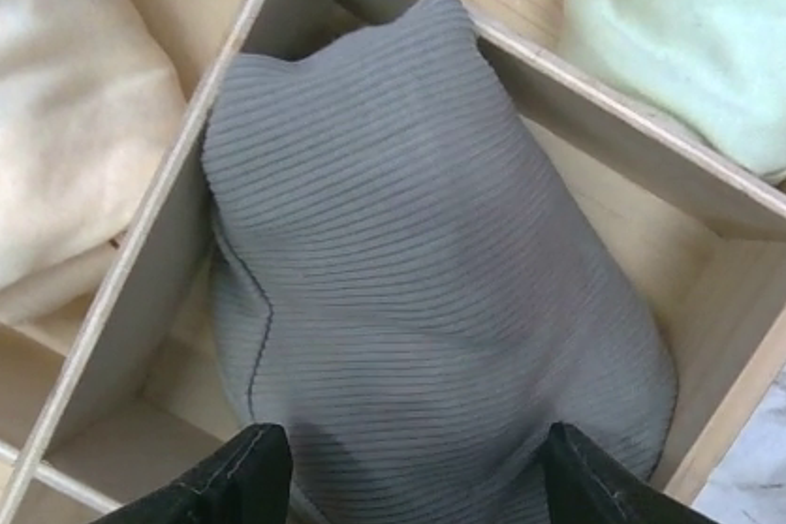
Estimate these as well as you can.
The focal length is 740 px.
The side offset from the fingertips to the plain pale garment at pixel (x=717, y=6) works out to 5.4 cm to the right.
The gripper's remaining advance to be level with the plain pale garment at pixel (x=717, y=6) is 4.7 cm.
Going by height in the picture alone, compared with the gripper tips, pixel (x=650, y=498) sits lower.
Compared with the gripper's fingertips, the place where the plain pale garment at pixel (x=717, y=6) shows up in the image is higher.
